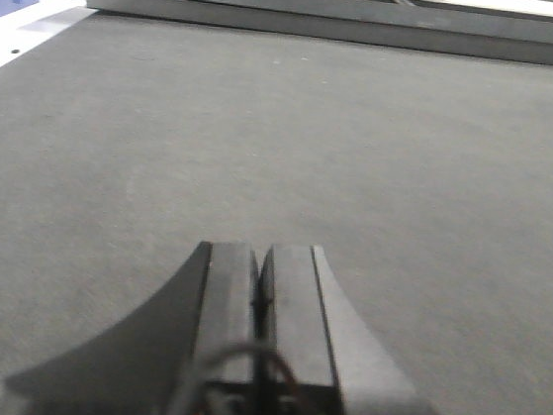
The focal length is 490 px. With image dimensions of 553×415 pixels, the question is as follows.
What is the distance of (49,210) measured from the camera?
358 mm

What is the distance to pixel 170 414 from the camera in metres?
0.06

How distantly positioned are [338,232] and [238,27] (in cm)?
92.0

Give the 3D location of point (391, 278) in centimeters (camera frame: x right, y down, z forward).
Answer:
(7.8, 4.8, 34.4)

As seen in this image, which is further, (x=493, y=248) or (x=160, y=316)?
(x=493, y=248)

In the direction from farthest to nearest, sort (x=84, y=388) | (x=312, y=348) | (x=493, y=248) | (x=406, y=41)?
(x=406, y=41), (x=493, y=248), (x=312, y=348), (x=84, y=388)

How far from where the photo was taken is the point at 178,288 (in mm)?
96

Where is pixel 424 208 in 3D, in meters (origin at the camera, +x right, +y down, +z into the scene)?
(0.130, 0.000, 0.441)

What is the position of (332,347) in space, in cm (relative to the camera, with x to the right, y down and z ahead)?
(0.9, 2.3, 8.5)

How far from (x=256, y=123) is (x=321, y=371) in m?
0.50

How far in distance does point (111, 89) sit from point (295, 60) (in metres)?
0.37

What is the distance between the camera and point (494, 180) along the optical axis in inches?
20.36

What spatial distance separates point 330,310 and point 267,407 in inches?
0.88

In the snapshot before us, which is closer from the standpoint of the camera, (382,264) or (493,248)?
(382,264)

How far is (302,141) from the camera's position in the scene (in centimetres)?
53.4

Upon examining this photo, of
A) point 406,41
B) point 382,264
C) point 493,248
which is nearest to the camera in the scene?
point 382,264

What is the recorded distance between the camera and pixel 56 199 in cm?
37.2

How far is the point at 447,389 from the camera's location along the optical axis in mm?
263

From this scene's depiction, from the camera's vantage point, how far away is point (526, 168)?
22.30 inches

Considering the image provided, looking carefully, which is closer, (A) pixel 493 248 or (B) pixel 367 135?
(A) pixel 493 248

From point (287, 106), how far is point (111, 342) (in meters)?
0.57

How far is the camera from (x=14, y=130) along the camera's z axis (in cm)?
46.9

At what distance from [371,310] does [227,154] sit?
232 mm
